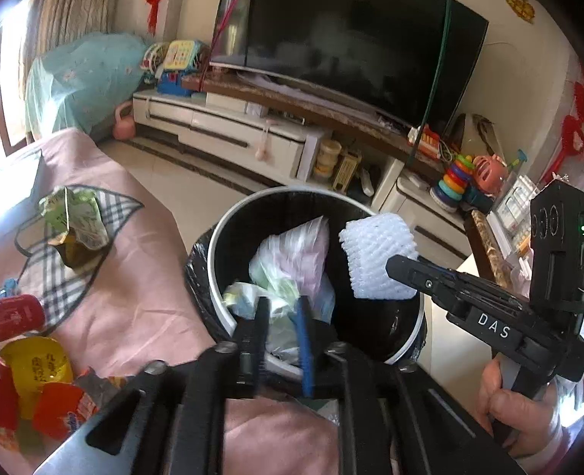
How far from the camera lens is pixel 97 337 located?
120mm

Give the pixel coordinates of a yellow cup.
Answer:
[36,365]

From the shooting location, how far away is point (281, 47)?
84.4 centimetres

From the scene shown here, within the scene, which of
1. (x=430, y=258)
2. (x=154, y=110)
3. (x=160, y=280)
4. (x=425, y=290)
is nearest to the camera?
(x=425, y=290)

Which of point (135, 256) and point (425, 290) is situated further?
point (135, 256)

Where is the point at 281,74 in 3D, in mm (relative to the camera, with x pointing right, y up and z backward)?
(-40, 780, -932)

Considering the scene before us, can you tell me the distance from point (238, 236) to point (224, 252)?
0.03m

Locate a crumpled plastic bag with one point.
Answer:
(291, 260)

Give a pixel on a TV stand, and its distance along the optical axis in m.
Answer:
(234,126), 0.953 m

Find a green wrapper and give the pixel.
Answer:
[75, 221]

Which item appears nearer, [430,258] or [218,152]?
[430,258]

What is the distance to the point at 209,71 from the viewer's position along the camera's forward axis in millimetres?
1002

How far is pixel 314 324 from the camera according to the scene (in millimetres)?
99

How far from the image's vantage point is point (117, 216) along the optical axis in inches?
7.63

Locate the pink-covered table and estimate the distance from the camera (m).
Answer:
[138,298], 0.148 m

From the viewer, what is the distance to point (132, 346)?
4.96 inches

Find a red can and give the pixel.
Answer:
(8, 317)

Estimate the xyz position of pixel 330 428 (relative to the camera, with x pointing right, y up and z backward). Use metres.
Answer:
(0.030, -0.136, -0.126)

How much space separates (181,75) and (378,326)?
1399 millimetres

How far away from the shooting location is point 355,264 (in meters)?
0.18

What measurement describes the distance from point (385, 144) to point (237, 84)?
0.71 m

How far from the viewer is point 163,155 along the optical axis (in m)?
1.14

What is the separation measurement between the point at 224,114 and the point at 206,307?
40.22 inches
